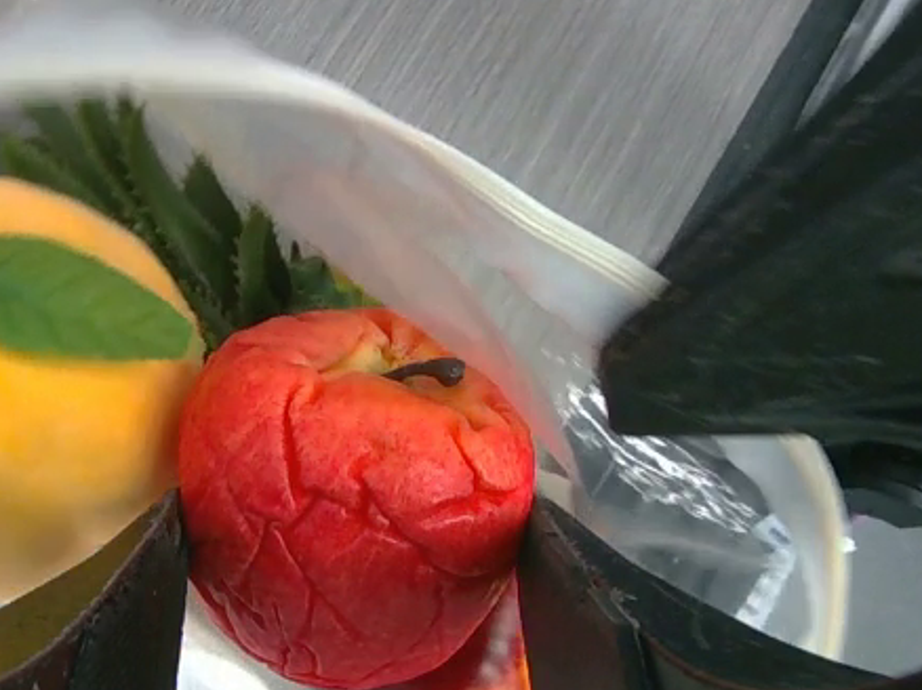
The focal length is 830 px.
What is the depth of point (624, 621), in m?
0.087
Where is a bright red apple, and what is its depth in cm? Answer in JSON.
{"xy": [361, 465], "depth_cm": 12.6}
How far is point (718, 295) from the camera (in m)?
0.090
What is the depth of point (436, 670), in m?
0.161
